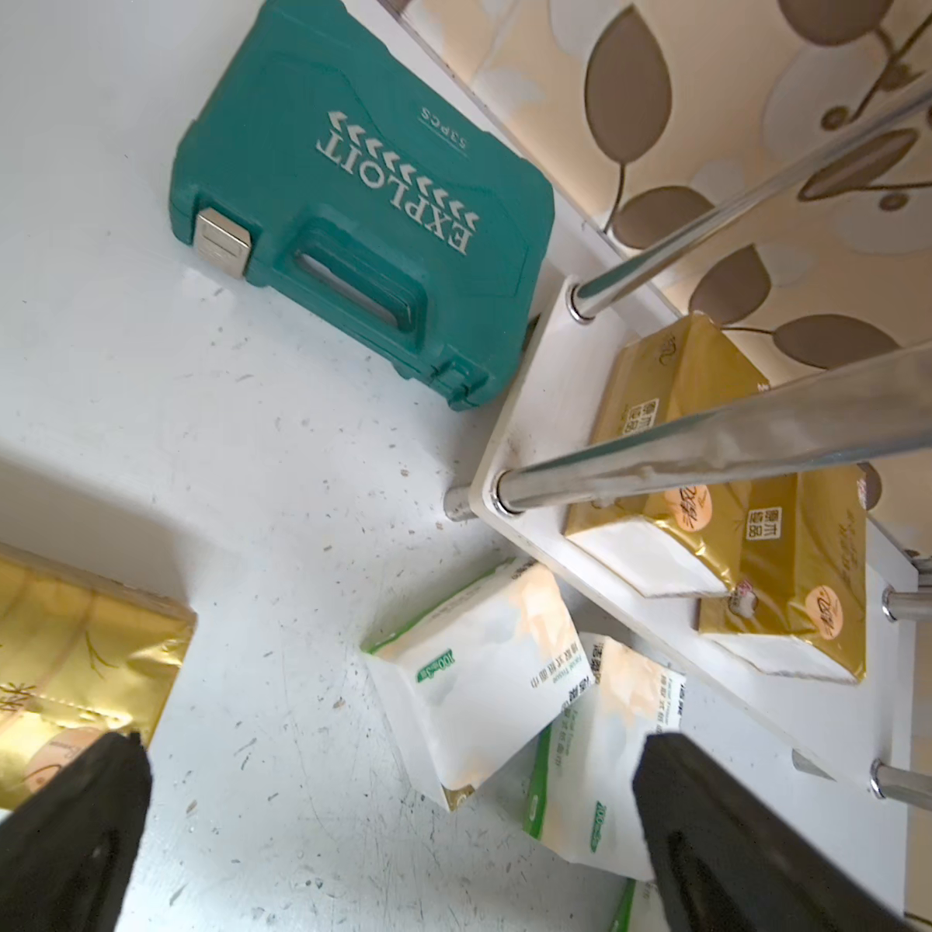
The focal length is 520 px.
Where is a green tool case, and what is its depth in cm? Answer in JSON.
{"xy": [342, 192], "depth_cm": 32.7}
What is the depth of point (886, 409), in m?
0.162
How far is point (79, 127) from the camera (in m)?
0.316
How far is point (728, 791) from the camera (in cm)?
7.7
